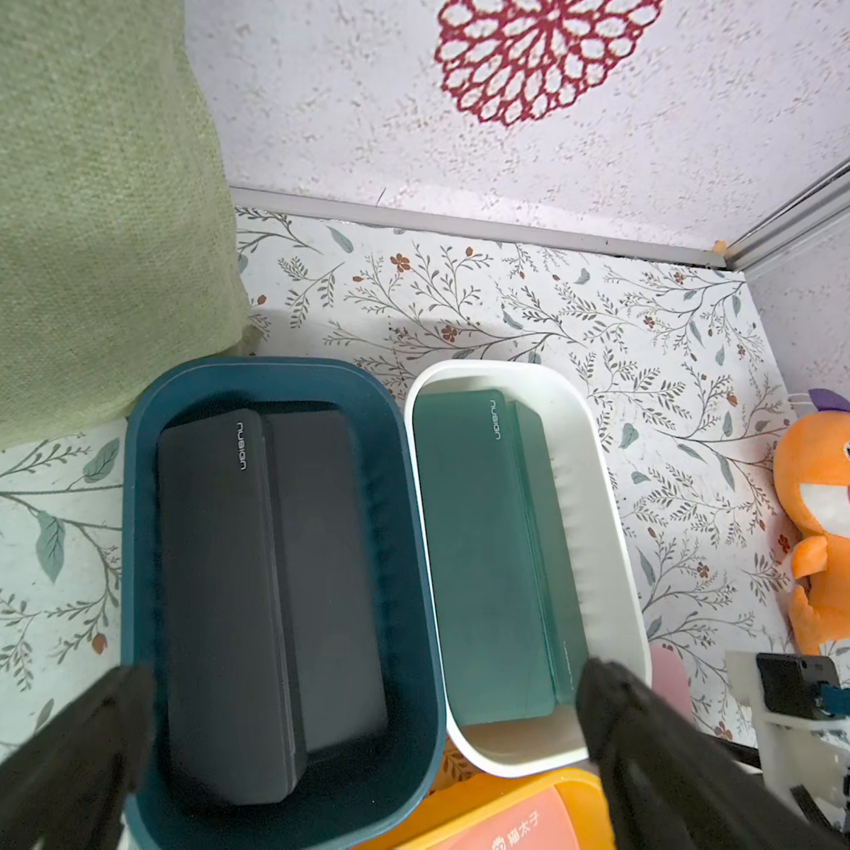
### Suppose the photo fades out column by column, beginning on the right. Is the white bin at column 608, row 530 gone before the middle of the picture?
yes

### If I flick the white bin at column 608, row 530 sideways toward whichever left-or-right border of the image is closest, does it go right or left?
right

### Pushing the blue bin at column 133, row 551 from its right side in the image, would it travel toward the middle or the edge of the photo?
the edge

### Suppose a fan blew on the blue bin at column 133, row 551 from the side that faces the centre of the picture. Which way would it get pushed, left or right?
left

